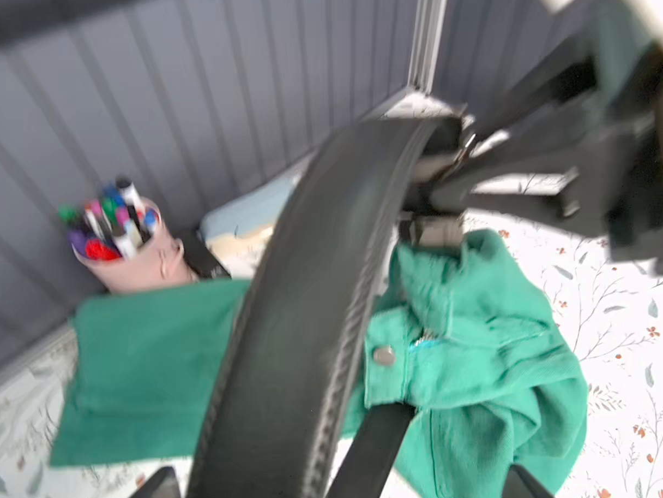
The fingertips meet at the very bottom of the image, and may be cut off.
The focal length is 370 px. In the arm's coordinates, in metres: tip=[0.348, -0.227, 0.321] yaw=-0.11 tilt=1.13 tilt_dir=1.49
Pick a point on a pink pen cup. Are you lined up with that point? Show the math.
Pink pen cup: pixel (157, 268)
Spot straight below the gripper: (337, 486)
Error right in the picture ~ -0.215 m
Error up in the picture ~ 0.247 m
Picture right, in the arm's axes = (cos(yaw), sin(yaw)) = (cos(-0.11), sin(-0.11)) = (0.994, -0.110)
Picture up, in the arm's axes = (-sin(yaw), cos(yaw)) = (0.110, 0.994)
Move = error right * picture right + error up * picture up = -0.215 * (0.994, -0.110) + 0.247 * (0.110, 0.994) = (-0.187, 0.269) m
New position = tip + move = (0.348, -0.227) + (-0.187, 0.269) = (0.161, 0.042) m
Distance to move = sqrt((-0.187)**2 + 0.269**2) = 0.328 m
Lined up (within 0.02 m)? 0.328 >= 0.02, so no
